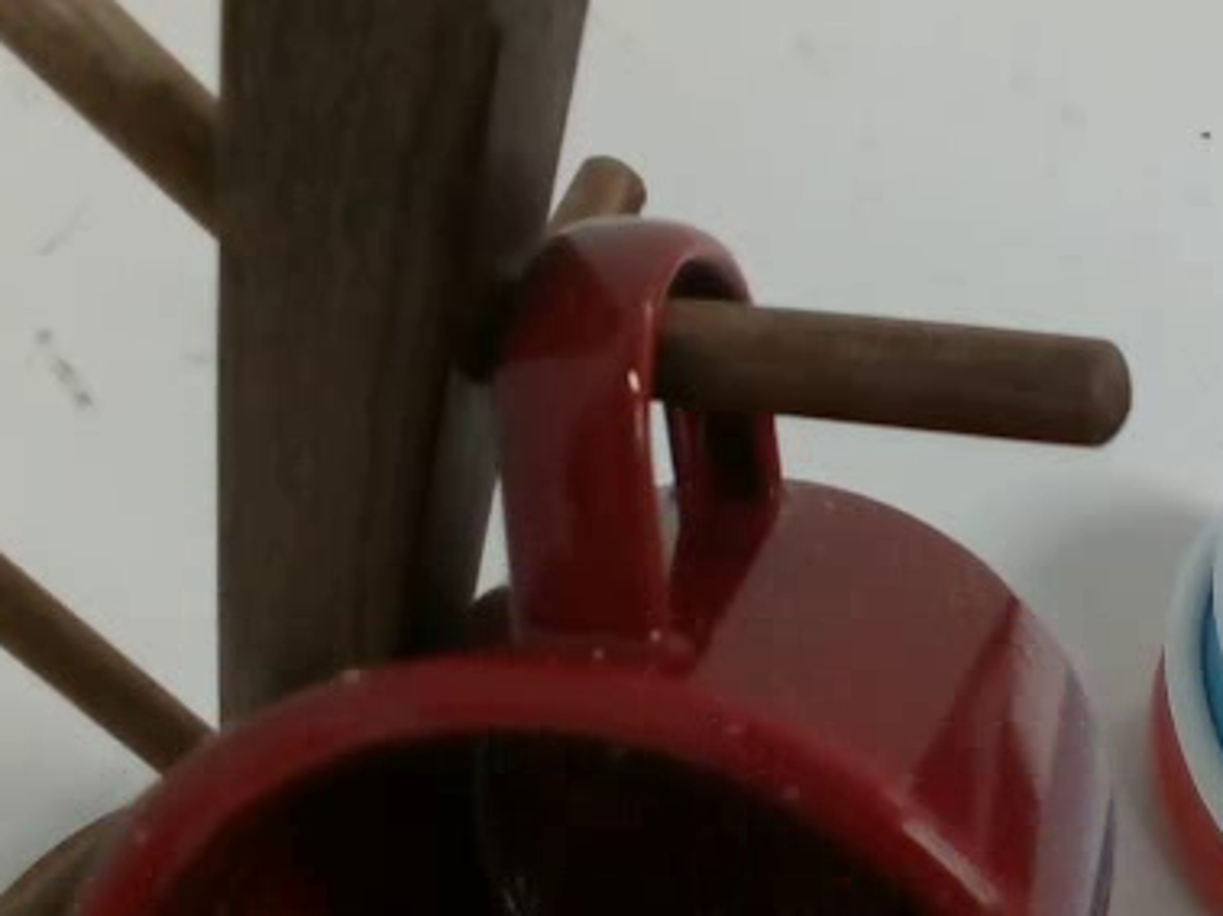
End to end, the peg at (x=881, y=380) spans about 4 centimetres.
